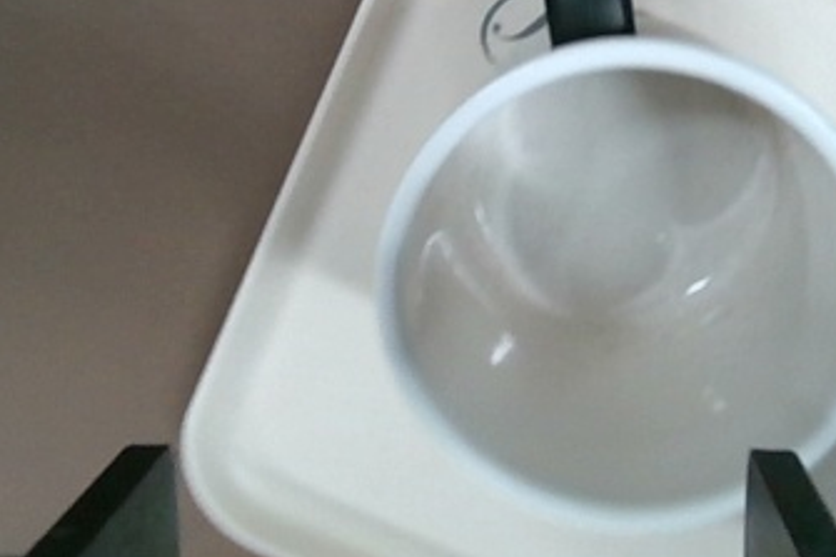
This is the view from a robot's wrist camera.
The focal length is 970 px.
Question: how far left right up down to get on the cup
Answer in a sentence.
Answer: The alignment correction needed for the cup in the gripper's frame is 42 millimeters to the right and 18 millimeters up.

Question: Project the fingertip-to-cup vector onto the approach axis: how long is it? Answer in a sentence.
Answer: Along the gripper's pointing direction, the cup lies ahead of the fingertips by 99 millimeters.

